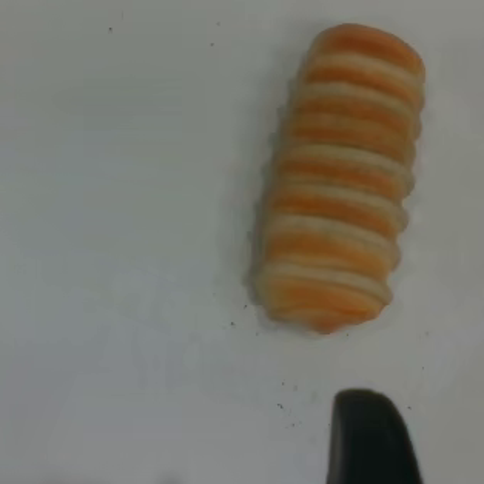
Edge to edge, the bread at [338, 178] spans 6cm.
The object referred to as the bread at [338, 178] is roughly 15cm long.
In camera coordinates, the bread at [338, 178] has a depth of 42cm.
